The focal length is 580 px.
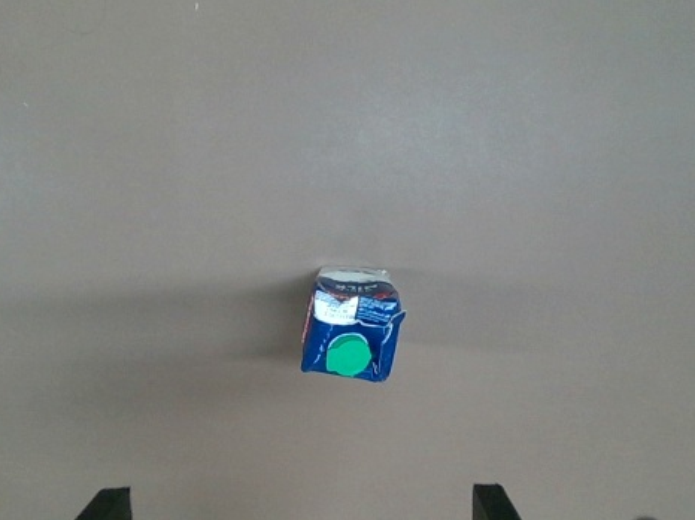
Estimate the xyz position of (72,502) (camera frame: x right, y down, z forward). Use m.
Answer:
(-0.318, 0.281, 0.646)

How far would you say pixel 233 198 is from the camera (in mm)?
616

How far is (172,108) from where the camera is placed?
0.604m

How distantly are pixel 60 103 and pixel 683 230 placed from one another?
67.9 cm

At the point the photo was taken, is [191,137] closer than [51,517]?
Yes

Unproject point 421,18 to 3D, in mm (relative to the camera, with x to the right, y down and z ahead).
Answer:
(75, -247, 602)

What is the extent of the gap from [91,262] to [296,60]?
306 millimetres

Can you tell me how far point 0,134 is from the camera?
0.601 m

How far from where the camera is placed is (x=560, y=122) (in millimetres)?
616

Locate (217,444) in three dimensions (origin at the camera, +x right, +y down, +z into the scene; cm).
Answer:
(-14.8, 21.0, 64.3)

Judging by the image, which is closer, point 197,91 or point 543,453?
point 197,91

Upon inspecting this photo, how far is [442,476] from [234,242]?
1.164ft

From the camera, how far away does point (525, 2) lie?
60.3cm

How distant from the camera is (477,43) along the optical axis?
0.606 m

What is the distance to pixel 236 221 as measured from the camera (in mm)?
618

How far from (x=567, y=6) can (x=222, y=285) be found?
0.463m

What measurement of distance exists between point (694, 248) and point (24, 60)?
0.740 m

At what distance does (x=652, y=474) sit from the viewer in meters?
0.661

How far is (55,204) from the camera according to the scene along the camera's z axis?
0.611 meters

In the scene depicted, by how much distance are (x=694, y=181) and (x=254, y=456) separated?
22.51 inches
